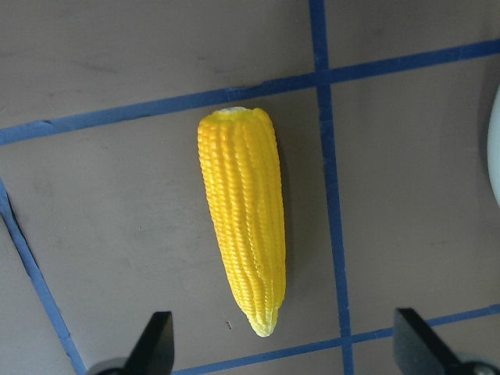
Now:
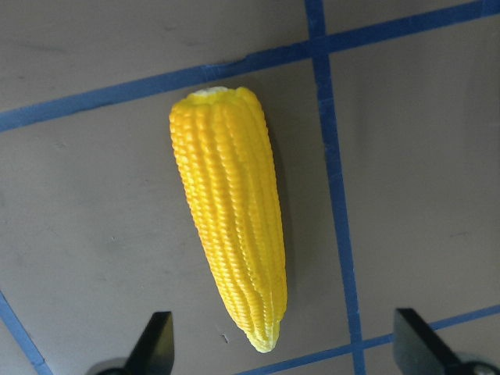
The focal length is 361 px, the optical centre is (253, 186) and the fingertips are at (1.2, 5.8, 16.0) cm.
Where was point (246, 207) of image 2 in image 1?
[256, 205]
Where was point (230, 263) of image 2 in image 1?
[240, 252]
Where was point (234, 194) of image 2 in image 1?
[247, 193]
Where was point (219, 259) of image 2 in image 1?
[230, 249]
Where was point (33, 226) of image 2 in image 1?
[73, 214]
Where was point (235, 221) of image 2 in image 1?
[246, 216]
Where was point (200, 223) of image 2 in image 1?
[216, 217]
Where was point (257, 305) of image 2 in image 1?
[260, 291]
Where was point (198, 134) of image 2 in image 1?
[221, 144]
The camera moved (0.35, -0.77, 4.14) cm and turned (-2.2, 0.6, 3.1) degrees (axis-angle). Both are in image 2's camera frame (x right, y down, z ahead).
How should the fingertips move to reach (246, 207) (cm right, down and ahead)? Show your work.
In image 1: (256, 205)
Lens distortion: small
Without the rotation = (256, 205) rotated by (2.2, -0.6, -3.1) degrees = (253, 191)
Disparity in y = 191 - 207 = -16 px
Pixels from centre = 191 - 186 = 5 px
Depth = (focal length * move down - pixels from centre * move ahead) / disparity = (361 * (-0.77) - 5 * 4.14) / (-16) = (-277.97 - 20.7) / (-16) = -298.67 / (-16) = 18.7 cm
Right of the camera = (x - centre x) * depth / focal length = (246 - 253) * 18.7 / 361 = -0.4 cm
Down from the camera = (y - centre y) * depth / focal length = (207 - 186) * 18.7 / 361 = 1.1 cm
Offset = (right, down, depth) - fingertips = (-0.4, 1.1, 18.7) - (1.2, 5.8, 16.0) = (-1.6, -4.7, 2.7) cm
Would the fingertips close on that exact spot? no
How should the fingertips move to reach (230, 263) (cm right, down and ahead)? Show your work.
In image 1: (240, 252)
Lens distortion: small
Without the rotation = (240, 252) rotated by (2.2, -0.6, -3.1) degrees = (240, 238)
Disparity in y = 238 - 263 = -25 px
Pixels from centre = 238 - 186 = 52 px
Depth = (focal length * move down - pixels from centre * move ahead) / disparity = (361 * (-0.77) - 52 * 4.14) / (-25) = (-277.97 - 215.28) / (-25) = -493.25 / (-25) = 19.7 cm
Right of the camera = (x - centre x) * depth / focal length = (230 - 253) * 19.7 / 361 = -1.3 cm
Down from the camera = (y - centre y) * depth / focal length = (263 - 186) * 19.7 / 361 = 4.2 cm
Offset = (right, down, depth) - fingertips = (-1.3, 4.2, 19.7) - (1.2, 5.8, 16.0) = (-2.5, -1.6, 3.7) cm
Would the fingertips close on that exact spot? no
